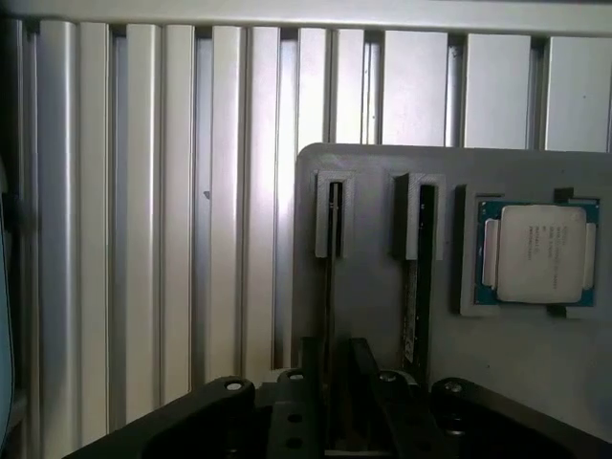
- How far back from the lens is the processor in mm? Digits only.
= 160
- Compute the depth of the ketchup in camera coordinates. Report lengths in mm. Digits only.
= No ketchup visible.
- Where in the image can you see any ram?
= (331,277)
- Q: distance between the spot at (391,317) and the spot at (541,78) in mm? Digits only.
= 137
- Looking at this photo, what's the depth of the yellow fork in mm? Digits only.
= Not in the image.
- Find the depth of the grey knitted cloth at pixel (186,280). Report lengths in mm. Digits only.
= No grey knitted cloth in view.
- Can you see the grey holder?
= Yes.
